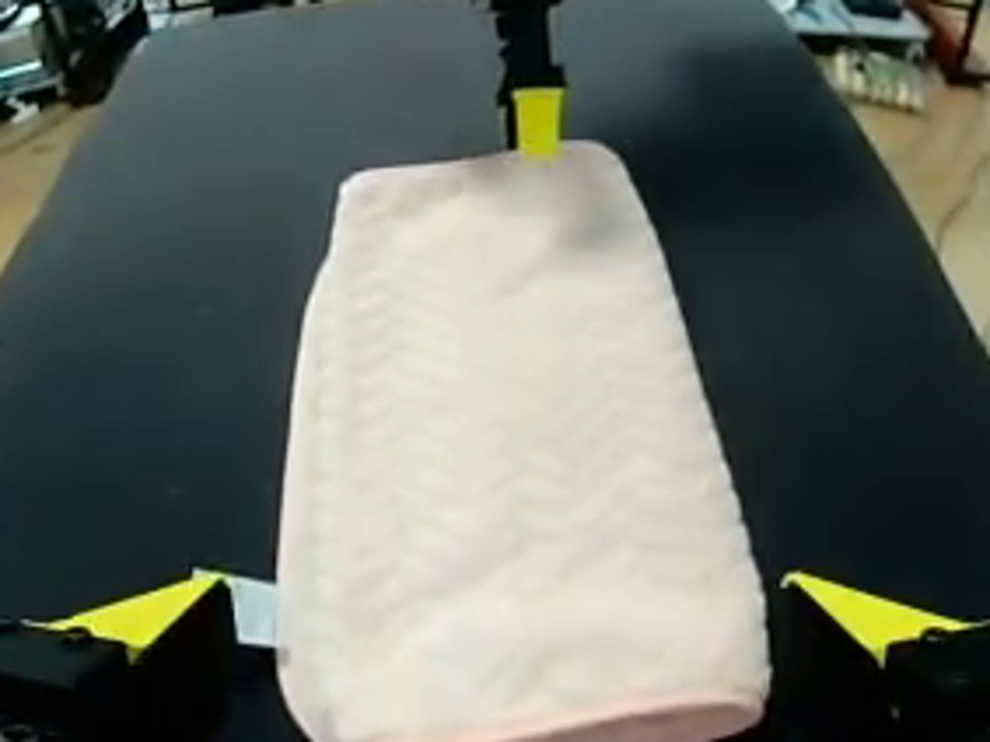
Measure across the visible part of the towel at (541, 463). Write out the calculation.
True size ≈ 20.3 cm
Opposite edges: (280, 533), (713, 418)
Size in pixels = √((713 - 280)² + (533 - 418)²) = 448 px
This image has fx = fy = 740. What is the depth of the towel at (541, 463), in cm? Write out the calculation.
Distance from the camera = focal length · true size / size in pixels = 740 · 20.3 / 448 = 33.5 cm
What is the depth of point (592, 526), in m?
0.288
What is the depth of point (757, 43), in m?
0.629
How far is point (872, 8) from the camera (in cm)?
192.2
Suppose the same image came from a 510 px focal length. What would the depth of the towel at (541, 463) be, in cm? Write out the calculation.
Distance from the camera = focal length · true size / size in pixels = 510 · 20.3 / 448 = 23.1 cm
